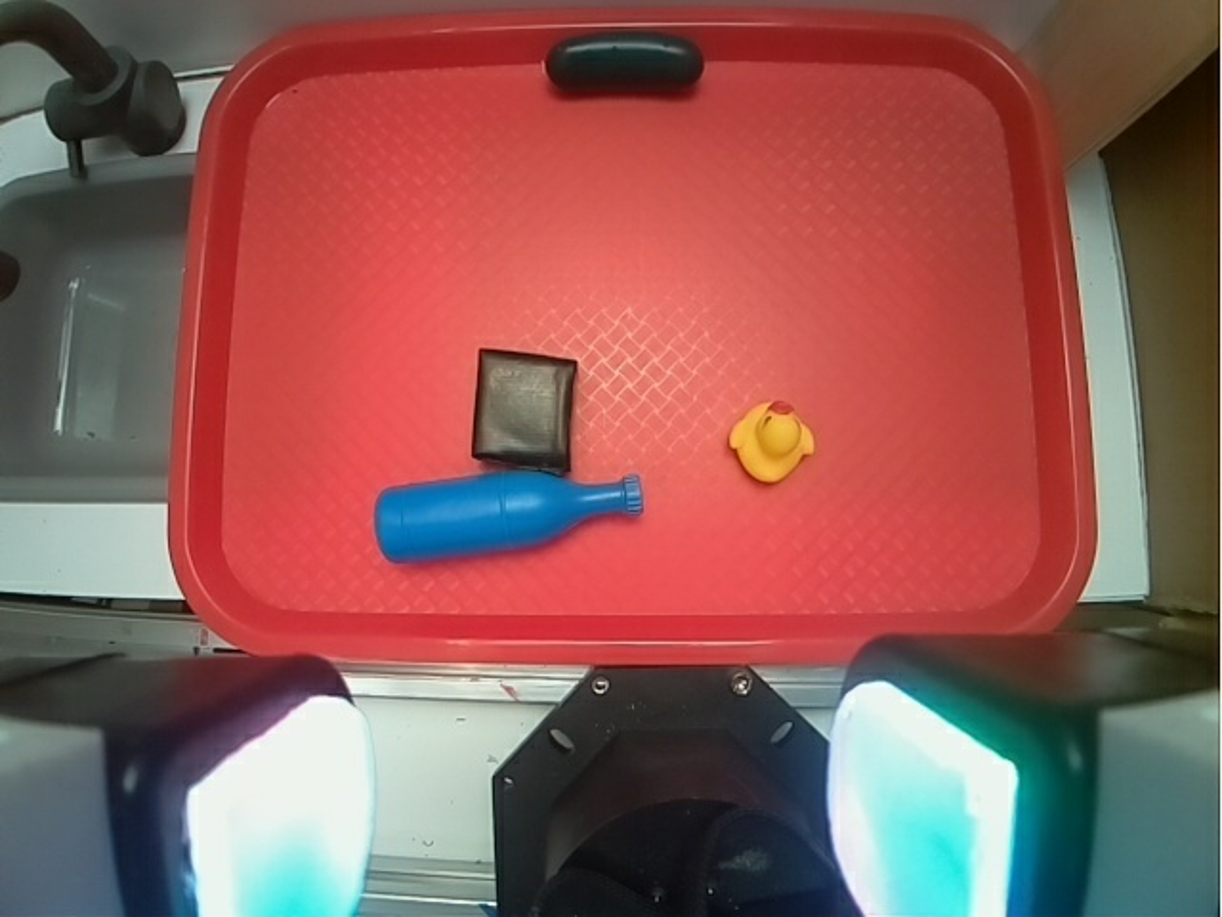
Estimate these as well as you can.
- How wide does the black box at <526, 411> measure?
- roughly 42 mm
- Compute the depth of the red tray at <631, 629> in camera coordinates.
- roughly 272 mm
- Is it the grey sink at <88, 363> or the black box at <526, 411> that's farther from the camera?
- the grey sink
- Quick one: depth of the blue toy bottle at <493, 512>?
- roughly 262 mm
